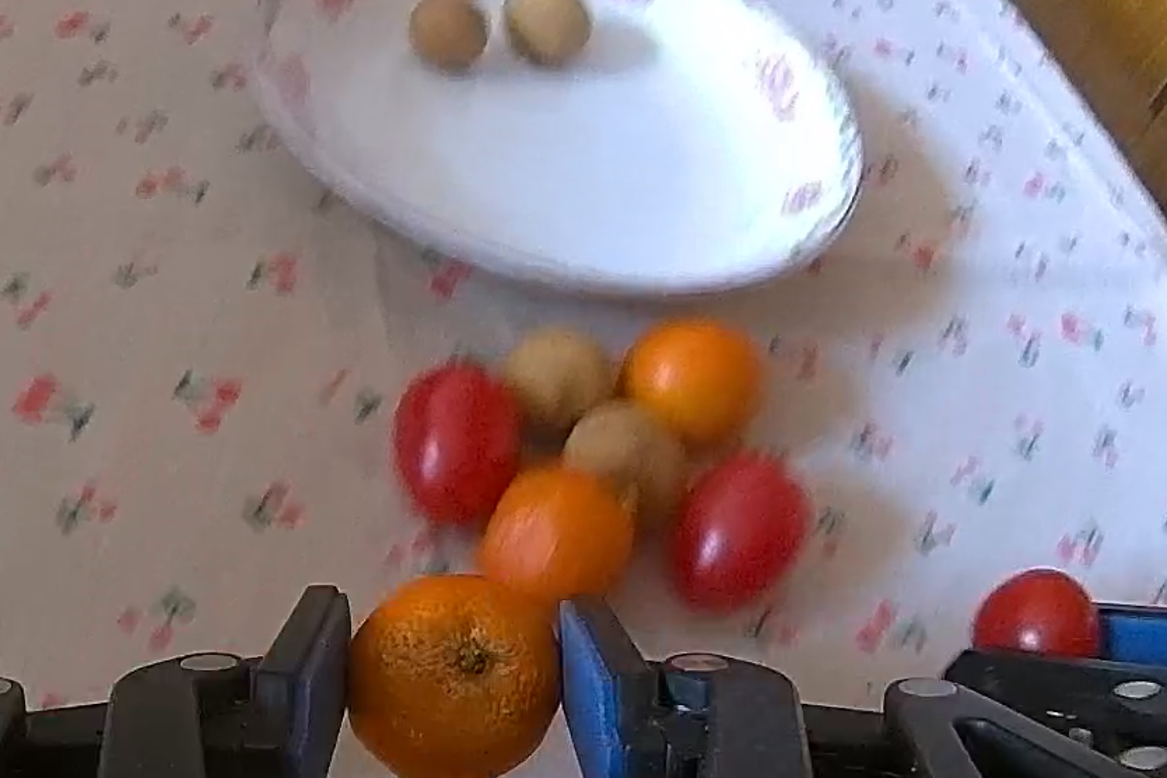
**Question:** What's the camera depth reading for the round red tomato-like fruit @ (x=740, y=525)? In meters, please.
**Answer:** The z-distance from the camera to the round red tomato-like fruit @ (x=740, y=525) is 0.222m.

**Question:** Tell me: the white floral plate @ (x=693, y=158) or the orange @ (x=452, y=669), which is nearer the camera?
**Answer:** Measured from the camera, the closer of the white floral plate @ (x=693, y=158) and the orange @ (x=452, y=669) is the orange.

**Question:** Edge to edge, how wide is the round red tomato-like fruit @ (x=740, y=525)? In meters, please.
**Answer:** Side to side, the width of the round red tomato-like fruit @ (x=740, y=525) is about 0.036m.

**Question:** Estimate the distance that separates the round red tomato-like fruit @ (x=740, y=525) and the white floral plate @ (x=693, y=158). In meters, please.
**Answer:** The round red tomato-like fruit @ (x=740, y=525) and the white floral plate @ (x=693, y=158) are 0.145m apart.

